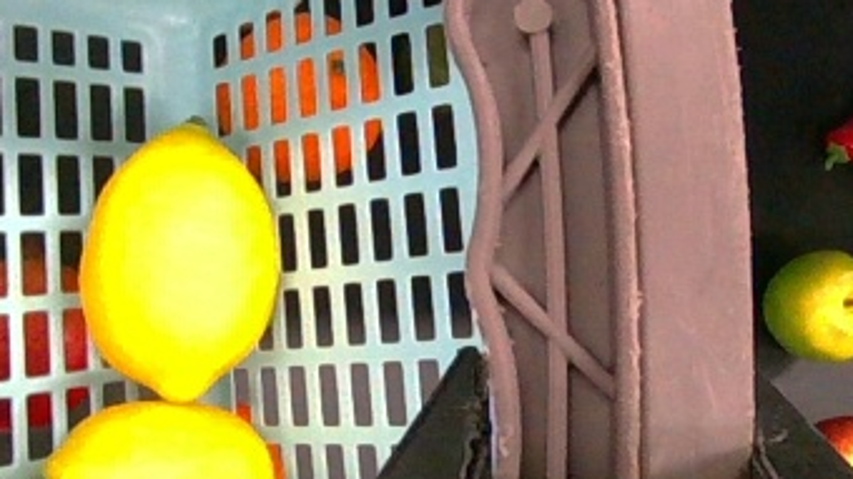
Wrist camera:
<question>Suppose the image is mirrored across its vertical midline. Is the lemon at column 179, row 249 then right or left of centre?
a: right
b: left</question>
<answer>a</answer>
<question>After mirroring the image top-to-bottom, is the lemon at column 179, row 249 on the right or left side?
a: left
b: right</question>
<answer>a</answer>
